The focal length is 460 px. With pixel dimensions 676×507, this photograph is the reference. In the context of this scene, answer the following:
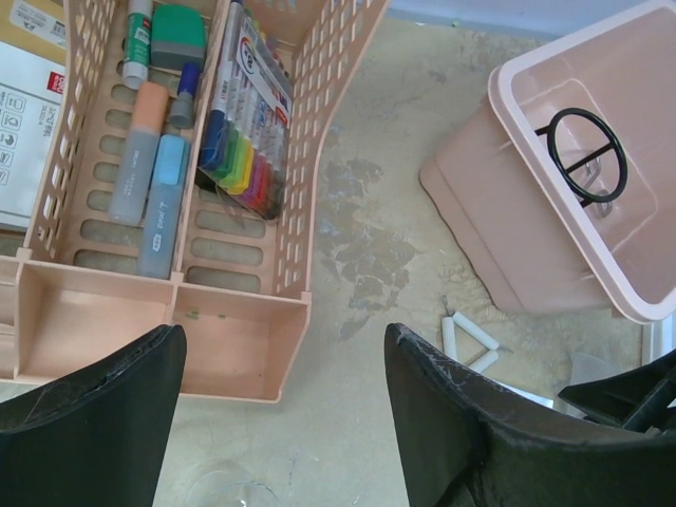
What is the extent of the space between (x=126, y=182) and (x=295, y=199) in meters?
0.13

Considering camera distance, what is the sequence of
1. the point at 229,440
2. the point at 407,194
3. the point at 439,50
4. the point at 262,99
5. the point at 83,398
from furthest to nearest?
the point at 439,50
the point at 407,194
the point at 262,99
the point at 229,440
the point at 83,398

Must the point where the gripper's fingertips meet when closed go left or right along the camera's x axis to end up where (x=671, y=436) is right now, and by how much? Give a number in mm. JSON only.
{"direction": "right", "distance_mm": 47}

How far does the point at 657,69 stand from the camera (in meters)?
0.49

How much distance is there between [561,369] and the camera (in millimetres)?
471

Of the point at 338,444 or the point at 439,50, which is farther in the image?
the point at 439,50

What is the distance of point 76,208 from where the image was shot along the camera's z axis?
31.8 centimetres

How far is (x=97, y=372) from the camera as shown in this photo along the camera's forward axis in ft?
0.31

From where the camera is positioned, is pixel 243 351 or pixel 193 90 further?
pixel 193 90

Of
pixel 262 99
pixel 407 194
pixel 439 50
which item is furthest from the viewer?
pixel 439 50

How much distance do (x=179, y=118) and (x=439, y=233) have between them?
10.37 inches

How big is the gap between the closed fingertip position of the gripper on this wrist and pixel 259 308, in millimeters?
165

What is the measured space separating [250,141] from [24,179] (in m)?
0.15

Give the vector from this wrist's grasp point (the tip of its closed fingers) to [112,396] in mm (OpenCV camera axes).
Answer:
(-27, 2, -59)

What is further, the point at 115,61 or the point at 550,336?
the point at 550,336

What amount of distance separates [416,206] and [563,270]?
14.6 centimetres

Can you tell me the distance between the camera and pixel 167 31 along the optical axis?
0.36 metres

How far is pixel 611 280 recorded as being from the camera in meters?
0.32

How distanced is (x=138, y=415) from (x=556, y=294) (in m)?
0.36

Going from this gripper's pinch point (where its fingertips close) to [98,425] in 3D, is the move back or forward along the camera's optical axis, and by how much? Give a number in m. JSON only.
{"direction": "back", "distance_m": 0.065}

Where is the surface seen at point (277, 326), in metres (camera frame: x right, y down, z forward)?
(-0.046, 0.055, 0.336)

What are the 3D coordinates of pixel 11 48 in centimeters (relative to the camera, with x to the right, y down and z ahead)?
(-20.3, -12.8, 26.6)

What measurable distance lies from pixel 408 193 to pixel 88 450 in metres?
0.40

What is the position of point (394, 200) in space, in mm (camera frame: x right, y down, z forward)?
(53, -51, 444)

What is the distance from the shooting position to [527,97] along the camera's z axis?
49.0 cm

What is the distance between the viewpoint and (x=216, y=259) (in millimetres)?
356

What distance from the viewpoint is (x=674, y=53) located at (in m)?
0.47
